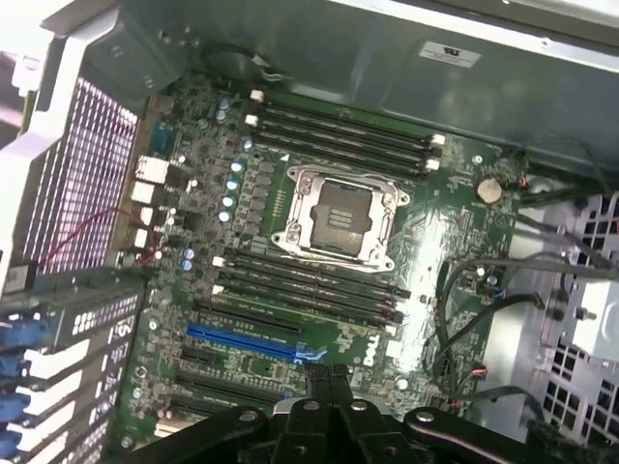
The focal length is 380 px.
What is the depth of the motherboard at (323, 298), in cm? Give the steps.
True size ~ 26.1 cm
Opposite edges: (124, 254), (433, 323)
Size in the image = sqrt((433 - 124)**2 + (323 - 254)**2) = 317 px
Distance from the camera = focal length * true size / size in the image = 380 * 26.1 / 317 = 31.3 cm
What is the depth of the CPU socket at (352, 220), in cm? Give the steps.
True size ~ 8.5 cm
Opposite edges: (290, 209), (391, 228)
Size in the image = sqrt((391 - 290)**2 + (228 - 209)**2) = 103 px
Distance from the camera = focal length * true size / size in the image = 380 * 8.5 / 103 = 31.4 cm
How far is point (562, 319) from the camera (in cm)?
33.3
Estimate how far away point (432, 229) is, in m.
0.321
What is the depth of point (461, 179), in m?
0.322
